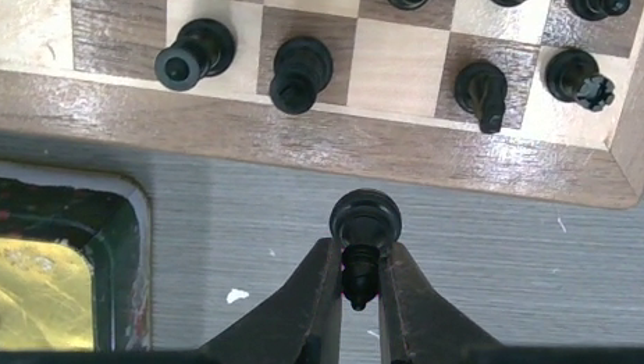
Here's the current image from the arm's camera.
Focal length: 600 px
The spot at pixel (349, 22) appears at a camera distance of 19 cm.
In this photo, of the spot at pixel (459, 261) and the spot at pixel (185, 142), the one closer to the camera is the spot at pixel (185, 142).
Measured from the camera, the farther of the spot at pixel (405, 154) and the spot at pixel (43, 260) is the spot at pixel (43, 260).
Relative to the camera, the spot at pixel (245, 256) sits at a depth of 26 cm.
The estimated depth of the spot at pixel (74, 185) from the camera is 24 cm.
